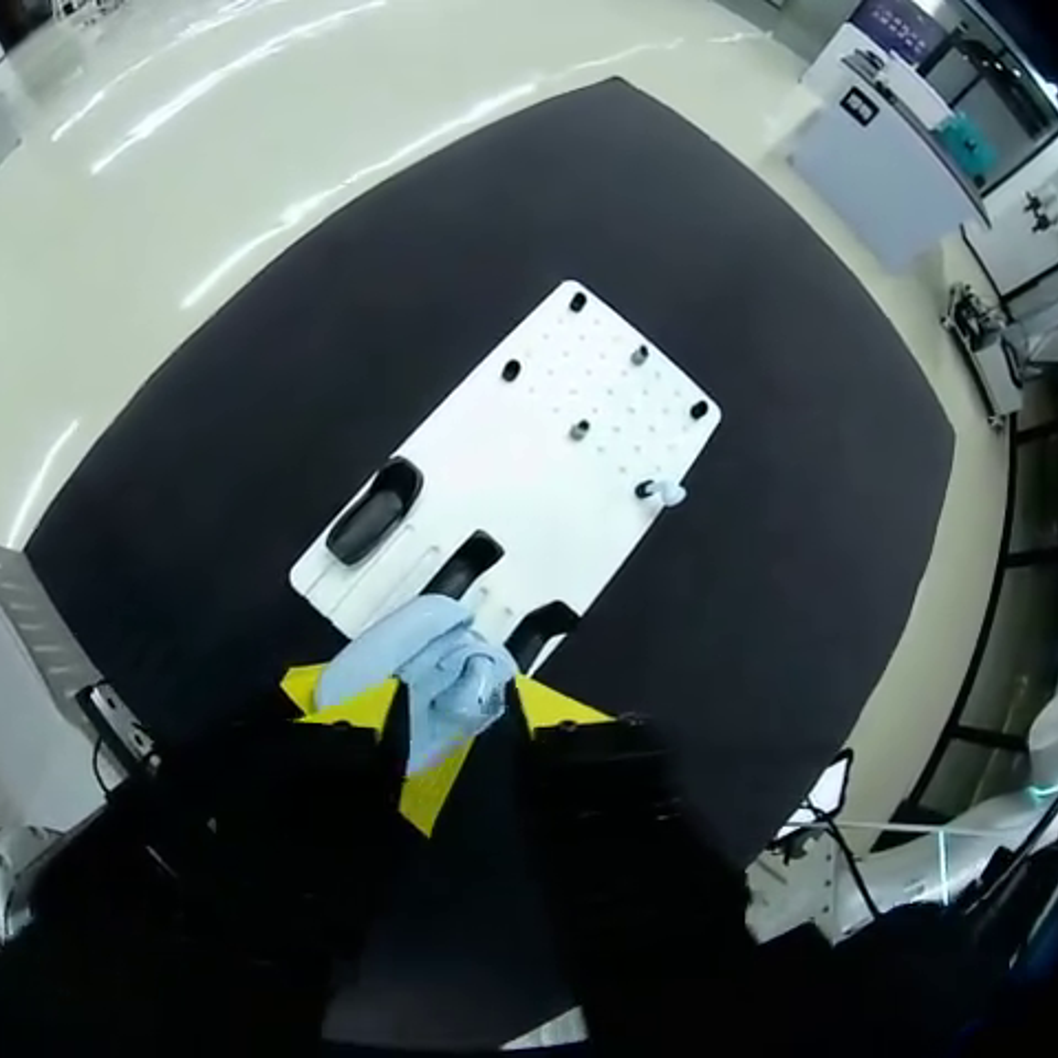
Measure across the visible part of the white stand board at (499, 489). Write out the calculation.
Physical size ≈ 15.7 cm
Opposite edges: (426, 421), (603, 587)
Apparent size = √((603 − 426)² + (587 − 421)²) = 243 px
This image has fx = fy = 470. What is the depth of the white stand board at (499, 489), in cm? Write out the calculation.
Distance from the camera = focal length × physical size ÷ apparent size = 470 × 15.7 ÷ 243 = 30.4 cm
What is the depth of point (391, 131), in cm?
34.2
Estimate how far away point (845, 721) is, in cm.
30.7
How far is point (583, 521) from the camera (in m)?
0.298
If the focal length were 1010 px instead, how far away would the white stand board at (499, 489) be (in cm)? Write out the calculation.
Distance from the camera = focal length × physical size ÷ apparent size = 1010 × 15.7 ÷ 243 = 65.3 cm
